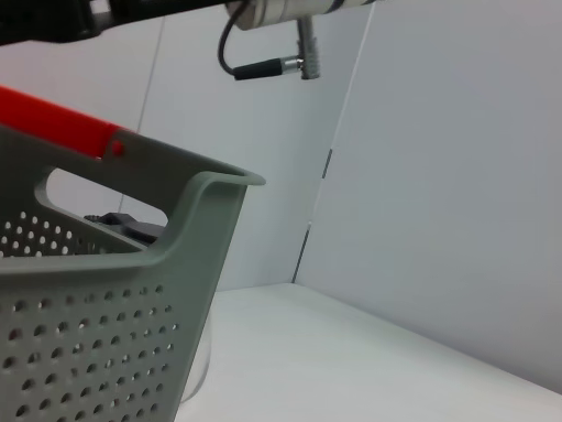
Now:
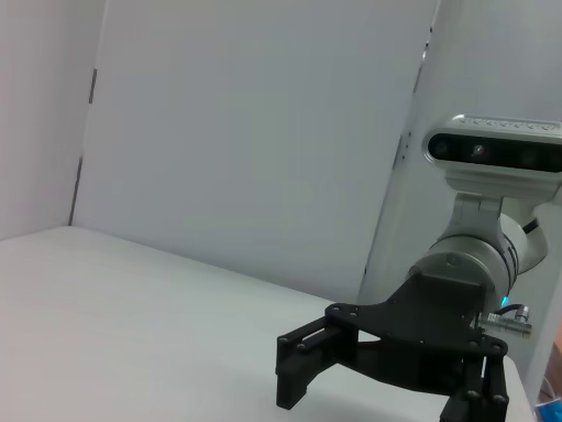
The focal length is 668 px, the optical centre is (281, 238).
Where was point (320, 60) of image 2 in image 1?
[543, 148]
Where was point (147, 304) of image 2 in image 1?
[357, 358]
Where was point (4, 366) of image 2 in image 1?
[242, 387]
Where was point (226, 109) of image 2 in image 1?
[444, 189]
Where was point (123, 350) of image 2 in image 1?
[336, 393]
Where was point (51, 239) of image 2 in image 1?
[277, 293]
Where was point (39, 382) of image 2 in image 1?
[268, 405]
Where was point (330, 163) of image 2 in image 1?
[546, 247]
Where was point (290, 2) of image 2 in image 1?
[517, 95]
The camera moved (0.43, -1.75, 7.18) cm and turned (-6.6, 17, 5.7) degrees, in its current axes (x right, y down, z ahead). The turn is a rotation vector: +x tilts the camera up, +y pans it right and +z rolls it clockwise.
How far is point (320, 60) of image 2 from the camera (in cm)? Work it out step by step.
In image 1: (543, 148)
Lens distortion: small
With the camera's turn undone = (543, 148) rotated by (6.6, -17, -5.7) degrees = (323, 61)
Disparity in x = 323 − 320 = 3 px, too small to triangulate
Depth ≈ 81.1 cm
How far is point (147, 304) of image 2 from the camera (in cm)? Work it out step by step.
In image 1: (357, 358)
Lens distortion: small
With the camera's turn undone = (357, 358) rotated by (6.6, -17, -5.7) degrees = (165, 282)
Disparity in y = 282 − 304 = -22 px
Pixels from centre = 282 − 238 = 44 px
Depth = (focal length × move down − pixels from centre × move ahead) / disparity = (668 × (-1.75) − 44 × 7.18) / (-22) = (-1169 − 315.92) / (-22) = -1484.92 / (-22) = 67.5 cm
